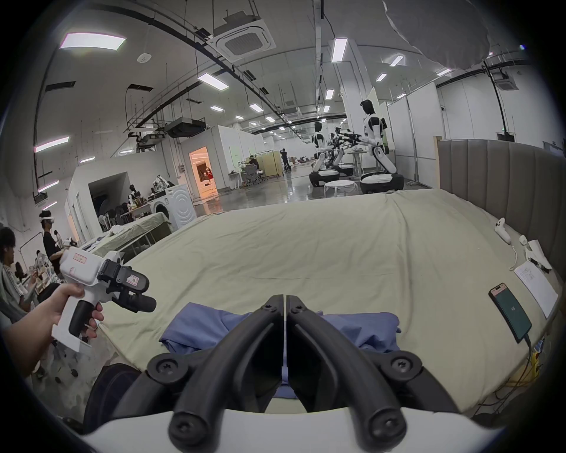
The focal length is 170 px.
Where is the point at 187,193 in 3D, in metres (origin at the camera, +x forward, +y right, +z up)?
(2.790, -1.798, 0.618)

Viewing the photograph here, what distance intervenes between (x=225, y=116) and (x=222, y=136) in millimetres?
2175

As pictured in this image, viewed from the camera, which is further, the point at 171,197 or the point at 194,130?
the point at 194,130

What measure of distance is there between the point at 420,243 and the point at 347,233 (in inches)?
10.13

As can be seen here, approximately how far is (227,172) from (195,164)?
2001 millimetres

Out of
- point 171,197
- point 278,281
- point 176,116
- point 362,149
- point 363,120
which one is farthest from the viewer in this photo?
point 176,116

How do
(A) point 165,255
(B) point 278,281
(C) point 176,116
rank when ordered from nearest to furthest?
(B) point 278,281, (A) point 165,255, (C) point 176,116

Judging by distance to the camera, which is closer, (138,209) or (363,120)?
(138,209)

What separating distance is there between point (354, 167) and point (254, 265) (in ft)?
16.754

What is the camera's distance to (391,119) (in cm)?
298.8

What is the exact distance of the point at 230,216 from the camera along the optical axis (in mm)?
1144

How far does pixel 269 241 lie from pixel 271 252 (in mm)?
91

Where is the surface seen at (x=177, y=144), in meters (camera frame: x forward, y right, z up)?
(6.642, -5.220, 4.113)

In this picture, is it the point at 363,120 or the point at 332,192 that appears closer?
the point at 332,192

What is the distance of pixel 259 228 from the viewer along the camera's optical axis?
802mm

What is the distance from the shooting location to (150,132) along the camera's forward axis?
5.028 metres

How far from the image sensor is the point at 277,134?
7587 mm

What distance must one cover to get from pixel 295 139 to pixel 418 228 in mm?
8293

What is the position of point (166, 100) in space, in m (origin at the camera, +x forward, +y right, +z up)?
(4.722, -5.042, 5.483)

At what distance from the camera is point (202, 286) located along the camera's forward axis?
1.439 ft

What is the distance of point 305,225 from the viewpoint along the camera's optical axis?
730 millimetres

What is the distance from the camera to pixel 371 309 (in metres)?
0.265

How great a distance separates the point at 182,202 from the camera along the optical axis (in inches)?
104.60
